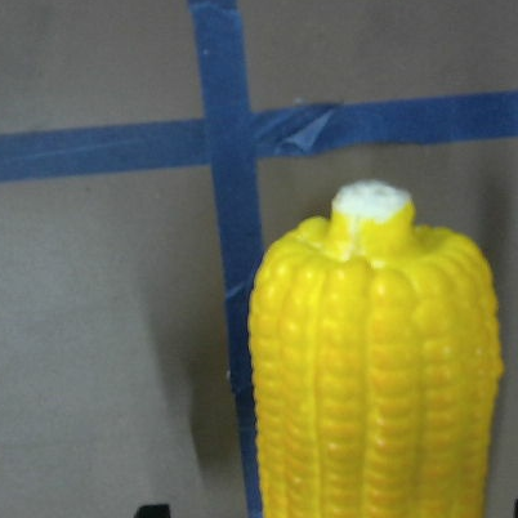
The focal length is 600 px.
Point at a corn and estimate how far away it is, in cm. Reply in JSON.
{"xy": [374, 327], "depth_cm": 10.0}
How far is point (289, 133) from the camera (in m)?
0.133
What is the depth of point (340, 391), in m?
0.104
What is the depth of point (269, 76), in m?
0.129
